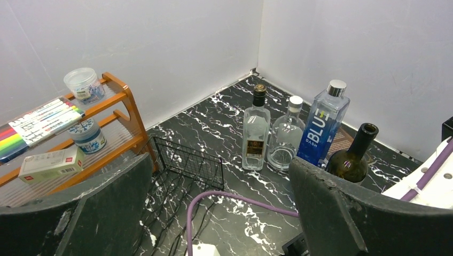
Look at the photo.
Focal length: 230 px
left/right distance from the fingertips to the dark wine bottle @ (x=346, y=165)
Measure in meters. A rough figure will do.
Right by 0.25 m
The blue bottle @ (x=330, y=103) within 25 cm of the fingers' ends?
Nope
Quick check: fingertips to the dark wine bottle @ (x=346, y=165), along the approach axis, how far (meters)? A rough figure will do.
0.15 m
